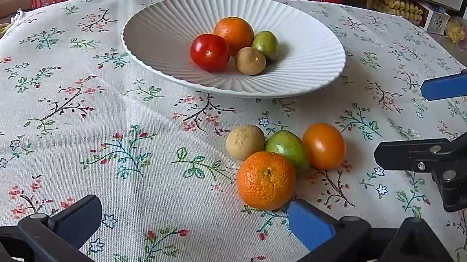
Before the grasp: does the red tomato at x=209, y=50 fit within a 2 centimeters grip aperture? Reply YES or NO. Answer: NO
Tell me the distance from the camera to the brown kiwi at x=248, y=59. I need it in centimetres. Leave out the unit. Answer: 25.5
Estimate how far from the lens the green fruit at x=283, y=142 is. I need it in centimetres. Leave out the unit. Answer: 18.8
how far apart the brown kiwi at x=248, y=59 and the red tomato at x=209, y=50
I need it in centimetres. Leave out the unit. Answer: 3.6
